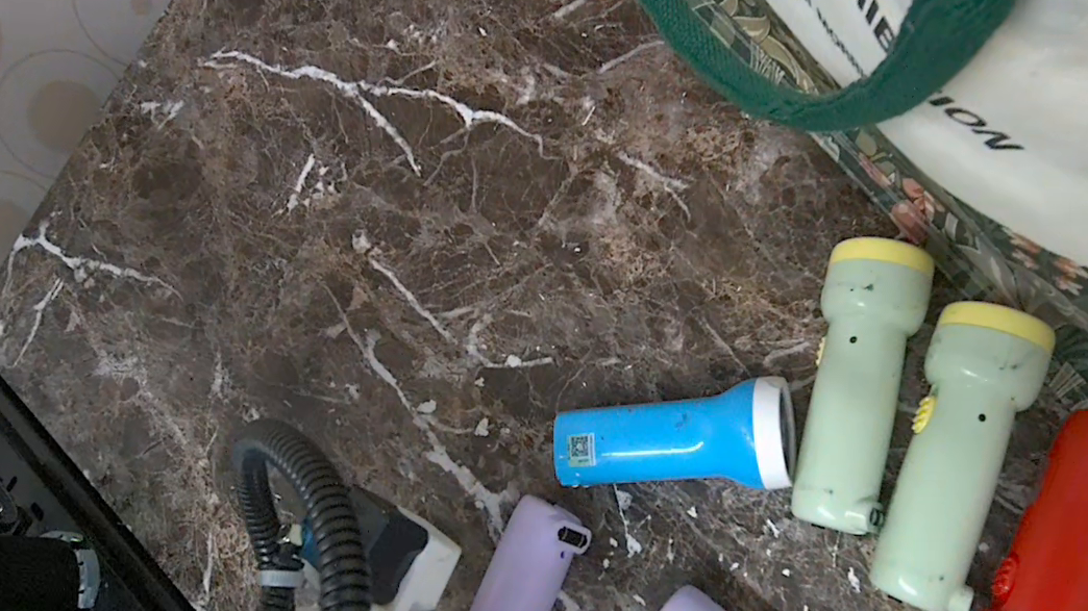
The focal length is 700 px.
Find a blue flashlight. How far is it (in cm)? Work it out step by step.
Position in the image: (713, 437)
Opposite edges: (553, 432), (793, 432)
Apparent size = 793 - 553 = 240 px
True size ~ 11.7 cm
Distance from the camera = focal length * true size / apparent size = 700 * 11.7 / 240 = 34.1 cm
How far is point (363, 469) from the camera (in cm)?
41.5
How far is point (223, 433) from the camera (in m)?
0.45
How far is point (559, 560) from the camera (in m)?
0.34
